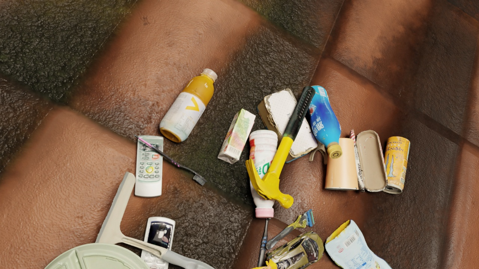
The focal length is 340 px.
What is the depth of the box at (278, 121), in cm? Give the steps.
Endpoints: (270, 94), (302, 156)
Physical size ≈ 17.2 cm
Size in the image = √((302 − 270)² + (156 − 94)²) = 70 px
Depth = focal length × physical size / size in the image = 340 × 17.2 / 70 = 83.5 cm
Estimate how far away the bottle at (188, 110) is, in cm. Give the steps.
Endpoints: (212, 70), (167, 138)
Physical size ≈ 18.8 cm
Size in the image = √((212 − 167)² + (138 − 70)²) = 82 px
Depth = focal length × physical size / size in the image = 340 × 18.8 / 82 = 78.0 cm
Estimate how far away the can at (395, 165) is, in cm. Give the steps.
Endpoints: (399, 136), (390, 193)
Physical size ≈ 15.3 cm
Size in the image = √((399 − 390)² + (193 − 136)²) = 58 px
Depth = focal length × physical size / size in the image = 340 × 15.3 / 58 = 89.7 cm
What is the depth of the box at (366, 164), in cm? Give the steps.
Endpoints: (363, 131), (375, 191)
Physical size ≈ 15.7 cm
Size in the image = √((375 − 363)² + (191 − 131)²) = 61 px
Depth = focal length × physical size / size in the image = 340 × 15.7 / 61 = 87.5 cm
